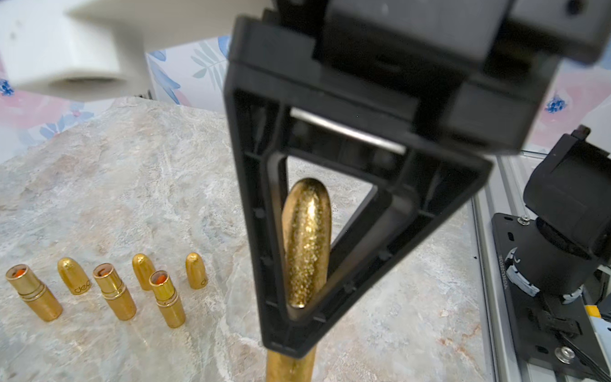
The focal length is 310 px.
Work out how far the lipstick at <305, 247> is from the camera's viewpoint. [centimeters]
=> 10.2
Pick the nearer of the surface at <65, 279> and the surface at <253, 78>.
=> surface at <253, 78>
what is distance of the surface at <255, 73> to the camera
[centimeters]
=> 6.9
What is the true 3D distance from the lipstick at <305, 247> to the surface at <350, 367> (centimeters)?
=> 20.5
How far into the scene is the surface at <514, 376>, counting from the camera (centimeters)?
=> 25.5
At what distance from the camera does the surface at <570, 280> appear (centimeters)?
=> 28.6
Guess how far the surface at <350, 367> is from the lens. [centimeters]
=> 25.8
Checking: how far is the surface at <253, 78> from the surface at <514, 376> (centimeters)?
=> 32.0
